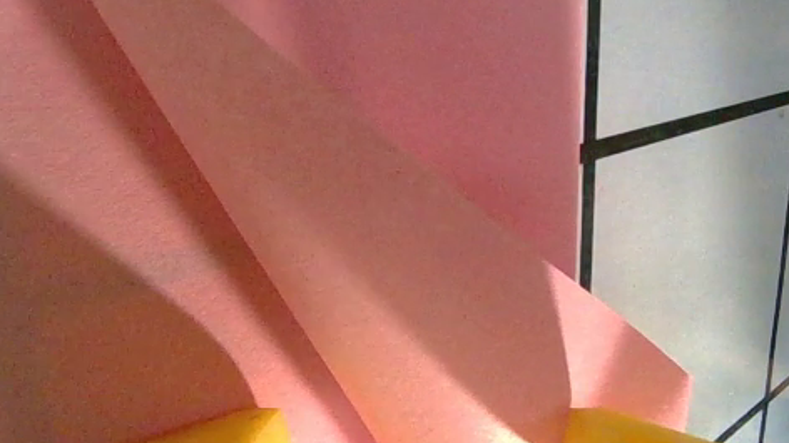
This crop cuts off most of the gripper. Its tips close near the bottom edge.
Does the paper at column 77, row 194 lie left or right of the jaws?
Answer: For alignment with the paper at column 77, row 194, the direction of travel is left.
